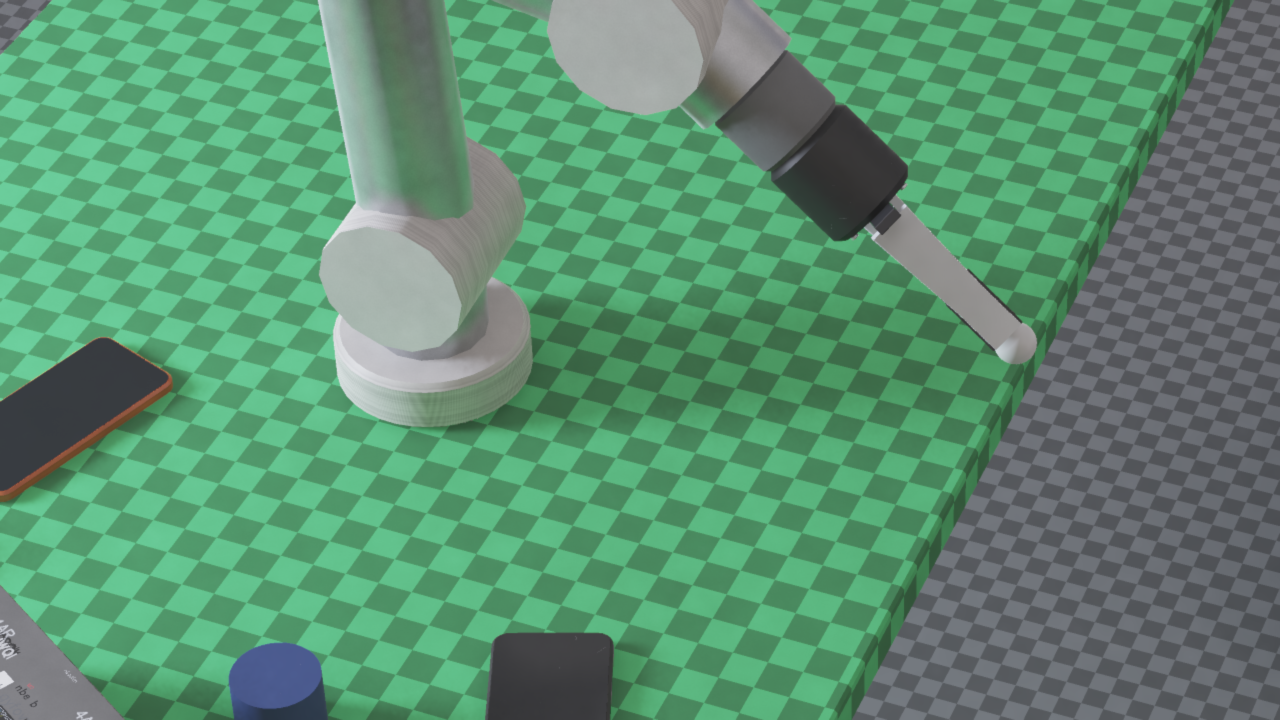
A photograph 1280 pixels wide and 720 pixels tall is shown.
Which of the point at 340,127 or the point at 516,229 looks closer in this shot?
the point at 516,229

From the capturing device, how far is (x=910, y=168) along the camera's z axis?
241.2cm

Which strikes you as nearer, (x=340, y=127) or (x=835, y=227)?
(x=835, y=227)

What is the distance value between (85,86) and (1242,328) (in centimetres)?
147.3

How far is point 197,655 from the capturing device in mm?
2091

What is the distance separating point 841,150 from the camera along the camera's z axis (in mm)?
2045

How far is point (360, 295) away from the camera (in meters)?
2.189

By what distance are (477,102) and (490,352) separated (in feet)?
1.001

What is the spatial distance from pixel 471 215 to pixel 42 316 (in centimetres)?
31.7

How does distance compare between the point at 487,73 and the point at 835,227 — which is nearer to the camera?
the point at 835,227

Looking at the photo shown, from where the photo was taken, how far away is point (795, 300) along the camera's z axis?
231.2 cm

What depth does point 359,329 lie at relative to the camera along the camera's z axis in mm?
2207

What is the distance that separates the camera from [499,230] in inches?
86.71

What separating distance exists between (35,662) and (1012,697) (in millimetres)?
1425

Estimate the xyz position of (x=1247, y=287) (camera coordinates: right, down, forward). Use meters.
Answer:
(0.599, -0.072, 3.667)

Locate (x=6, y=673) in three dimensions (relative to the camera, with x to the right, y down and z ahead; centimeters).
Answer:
(-33.8, 16.7, 198.0)

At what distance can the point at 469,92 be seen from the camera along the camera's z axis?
249.3 centimetres
